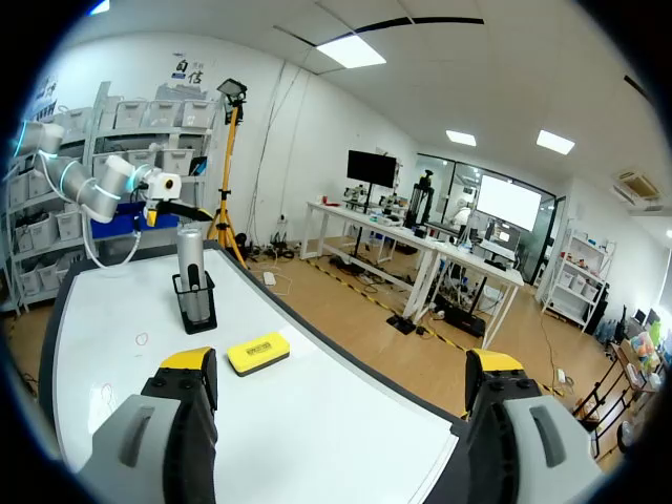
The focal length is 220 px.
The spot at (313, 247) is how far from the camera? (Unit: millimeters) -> approx. 3360 millimeters
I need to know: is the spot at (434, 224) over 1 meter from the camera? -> yes
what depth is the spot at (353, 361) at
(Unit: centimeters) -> approx. 38.8 centimeters
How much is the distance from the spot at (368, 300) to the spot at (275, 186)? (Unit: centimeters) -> approx. 192.7 centimeters
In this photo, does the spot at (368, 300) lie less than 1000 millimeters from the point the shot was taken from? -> no
